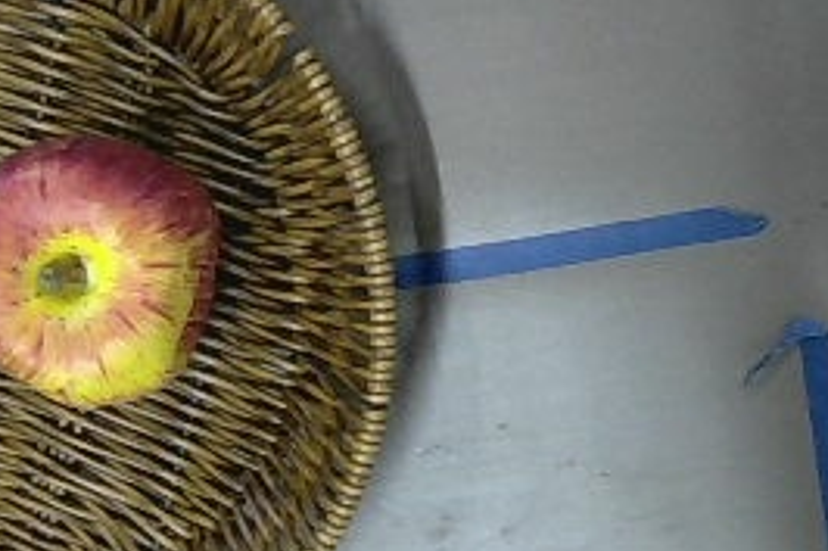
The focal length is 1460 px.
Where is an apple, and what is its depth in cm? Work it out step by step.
Location: (82, 244)
Opposite edges: (27, 381), (144, 147)
Apparent size = sqrt((144 - 27)**2 + (381 - 147)**2) = 262 px
Actual size ~ 6.6 cm
Distance = focal length * actual size / apparent size = 1460 * 6.6 / 262 = 36.8 cm
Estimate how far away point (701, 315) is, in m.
0.42
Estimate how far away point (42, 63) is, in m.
0.42
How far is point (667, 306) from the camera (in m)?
0.42
